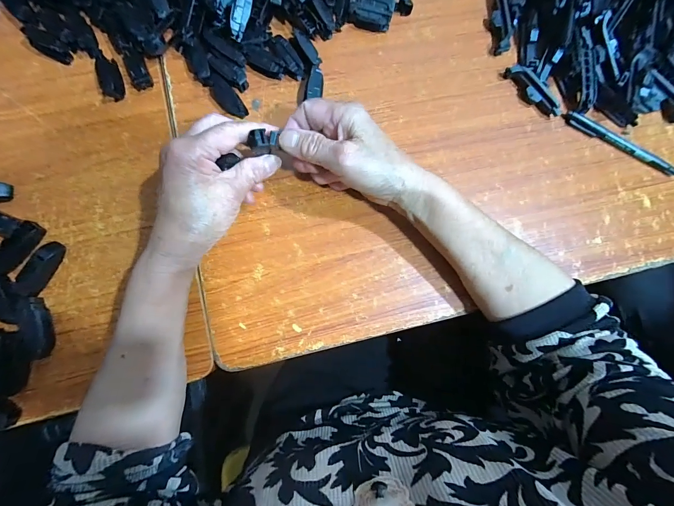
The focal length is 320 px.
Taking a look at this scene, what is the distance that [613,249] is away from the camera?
1.147 feet

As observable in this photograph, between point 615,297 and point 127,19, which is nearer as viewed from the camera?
point 127,19

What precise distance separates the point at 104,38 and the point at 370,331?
1.397 feet

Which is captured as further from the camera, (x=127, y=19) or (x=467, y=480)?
(x=127, y=19)

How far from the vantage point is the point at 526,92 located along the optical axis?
0.362 m

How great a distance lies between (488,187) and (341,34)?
241mm

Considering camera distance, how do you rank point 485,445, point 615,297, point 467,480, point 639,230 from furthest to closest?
point 615,297 → point 639,230 → point 485,445 → point 467,480

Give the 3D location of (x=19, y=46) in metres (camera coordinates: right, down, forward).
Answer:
(-0.342, -0.222, 0.344)

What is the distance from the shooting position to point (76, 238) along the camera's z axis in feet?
1.039

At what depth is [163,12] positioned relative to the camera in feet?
1.061

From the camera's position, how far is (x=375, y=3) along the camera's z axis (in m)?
0.360

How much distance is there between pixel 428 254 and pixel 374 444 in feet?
0.606

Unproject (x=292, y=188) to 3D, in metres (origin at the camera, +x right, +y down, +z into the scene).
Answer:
(-0.047, -0.067, 0.335)

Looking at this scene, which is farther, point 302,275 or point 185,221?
point 302,275

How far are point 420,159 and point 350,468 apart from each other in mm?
301

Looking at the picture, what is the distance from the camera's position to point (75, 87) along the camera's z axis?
0.341 m

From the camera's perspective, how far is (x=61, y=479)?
0.235 meters

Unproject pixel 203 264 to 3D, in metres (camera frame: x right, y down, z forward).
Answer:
(-0.132, 0.012, 0.316)

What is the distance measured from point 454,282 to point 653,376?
0.513 ft

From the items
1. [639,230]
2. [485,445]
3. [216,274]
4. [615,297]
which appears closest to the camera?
[485,445]

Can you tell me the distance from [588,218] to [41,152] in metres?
0.586

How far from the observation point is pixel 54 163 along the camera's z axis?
0.331 m

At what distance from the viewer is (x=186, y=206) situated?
247mm
